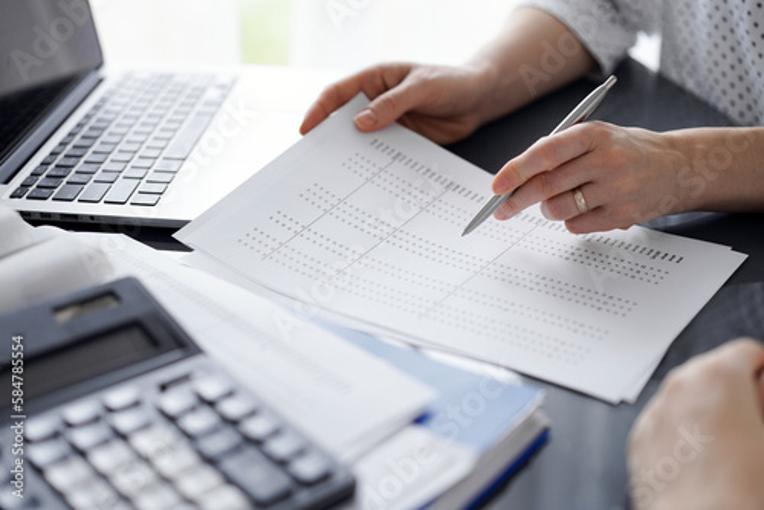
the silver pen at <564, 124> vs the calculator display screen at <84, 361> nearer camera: The calculator display screen.
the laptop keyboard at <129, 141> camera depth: 89.9 cm.
